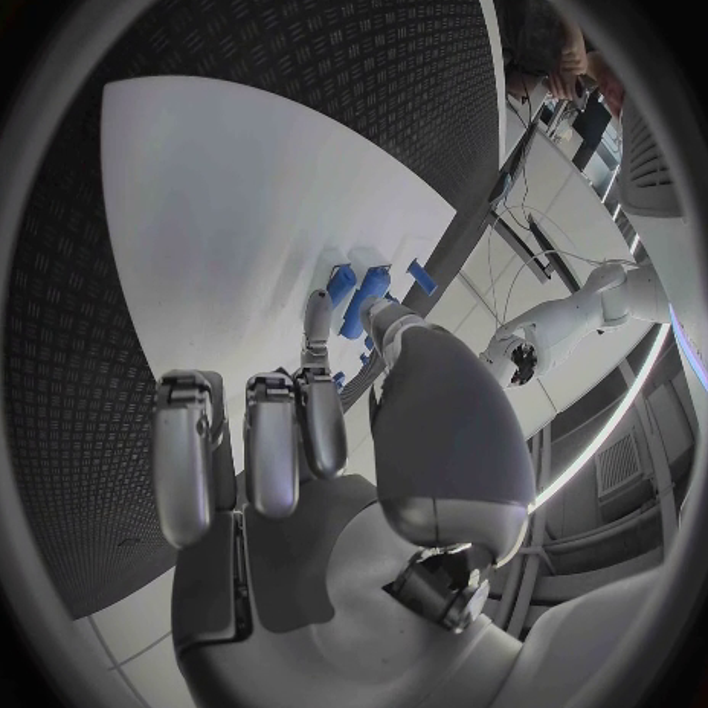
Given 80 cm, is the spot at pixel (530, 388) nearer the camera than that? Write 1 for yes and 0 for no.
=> 0
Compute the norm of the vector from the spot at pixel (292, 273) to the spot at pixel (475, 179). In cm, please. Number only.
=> 34.8
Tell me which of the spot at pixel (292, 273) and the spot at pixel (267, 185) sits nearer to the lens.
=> spot at pixel (267, 185)
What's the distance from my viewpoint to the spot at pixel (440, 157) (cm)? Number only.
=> 15.2
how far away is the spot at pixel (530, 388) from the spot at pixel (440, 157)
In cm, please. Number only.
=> 154.5
